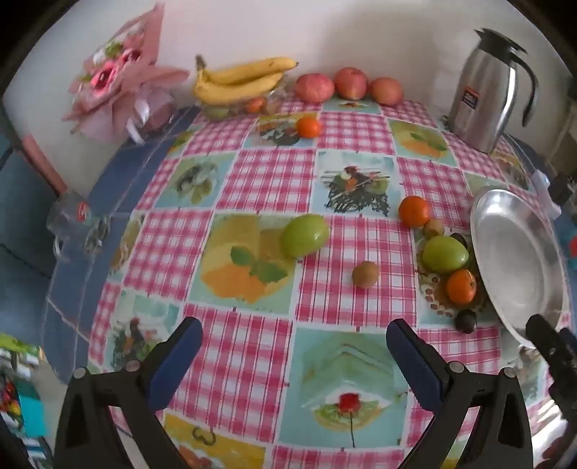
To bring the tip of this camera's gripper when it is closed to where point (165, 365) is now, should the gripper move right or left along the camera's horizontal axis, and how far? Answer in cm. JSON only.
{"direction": "left", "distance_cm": 4.8}

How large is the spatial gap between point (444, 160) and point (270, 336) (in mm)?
361

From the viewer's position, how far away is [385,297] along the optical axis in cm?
20.2

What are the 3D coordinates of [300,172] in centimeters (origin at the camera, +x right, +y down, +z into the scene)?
(1.0, -10.9, 28.6)

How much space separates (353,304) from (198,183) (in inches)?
10.67

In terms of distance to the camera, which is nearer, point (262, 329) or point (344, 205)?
point (262, 329)

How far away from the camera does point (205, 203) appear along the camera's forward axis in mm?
280

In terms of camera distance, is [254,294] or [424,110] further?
[424,110]

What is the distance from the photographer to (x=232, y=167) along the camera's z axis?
308mm

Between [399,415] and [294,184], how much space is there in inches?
11.34

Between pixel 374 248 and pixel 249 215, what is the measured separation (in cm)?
15.0

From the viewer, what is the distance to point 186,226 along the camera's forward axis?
0.267 m

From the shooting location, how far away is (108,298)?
0.231 metres

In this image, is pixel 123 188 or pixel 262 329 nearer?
pixel 262 329

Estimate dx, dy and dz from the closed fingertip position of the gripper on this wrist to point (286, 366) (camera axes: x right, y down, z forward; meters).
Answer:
(-0.005, 0.066, 0.051)

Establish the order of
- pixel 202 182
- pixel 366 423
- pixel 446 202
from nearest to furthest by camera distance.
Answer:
pixel 366 423, pixel 446 202, pixel 202 182

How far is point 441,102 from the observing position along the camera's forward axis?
35.1 cm

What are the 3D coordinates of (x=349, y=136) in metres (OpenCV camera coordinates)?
(0.091, -0.186, 0.310)

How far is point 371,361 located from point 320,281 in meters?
0.092

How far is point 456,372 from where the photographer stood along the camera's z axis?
56 millimetres

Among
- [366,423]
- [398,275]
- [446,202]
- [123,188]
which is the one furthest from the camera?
[123,188]

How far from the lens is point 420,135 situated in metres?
0.303

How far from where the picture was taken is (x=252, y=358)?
0.612ft

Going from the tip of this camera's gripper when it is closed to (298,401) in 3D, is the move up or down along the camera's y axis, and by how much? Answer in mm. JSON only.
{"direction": "down", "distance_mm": 95}

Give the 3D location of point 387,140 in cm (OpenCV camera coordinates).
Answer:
(15.3, -18.2, 29.9)

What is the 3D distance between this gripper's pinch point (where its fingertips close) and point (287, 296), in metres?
0.083

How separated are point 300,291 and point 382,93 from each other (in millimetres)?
418
